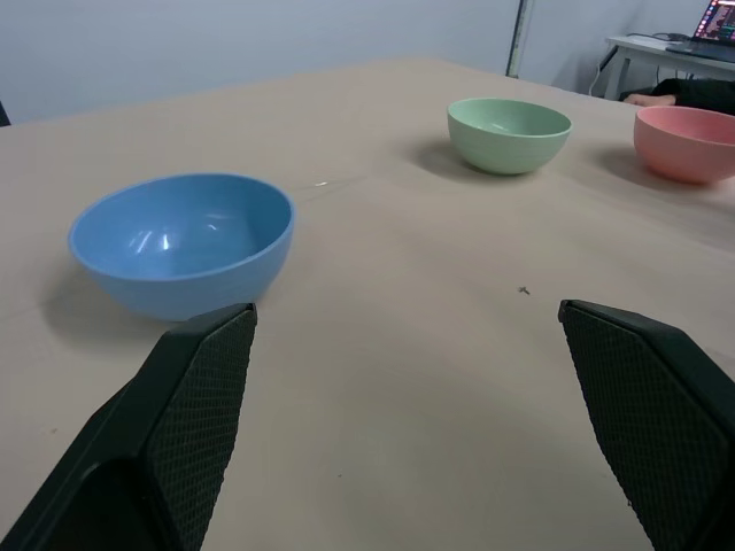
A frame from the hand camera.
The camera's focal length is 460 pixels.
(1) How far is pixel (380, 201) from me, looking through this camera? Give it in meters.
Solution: Roughly 0.414 m.
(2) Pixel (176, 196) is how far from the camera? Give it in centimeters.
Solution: Roughly 32.8 cm.
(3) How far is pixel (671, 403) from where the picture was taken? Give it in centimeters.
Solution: Roughly 6.7 cm.
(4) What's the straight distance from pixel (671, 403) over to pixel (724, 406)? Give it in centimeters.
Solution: Roughly 0.7 cm.
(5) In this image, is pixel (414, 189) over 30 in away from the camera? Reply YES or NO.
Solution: NO.
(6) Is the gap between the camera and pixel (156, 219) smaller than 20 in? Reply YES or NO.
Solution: YES.
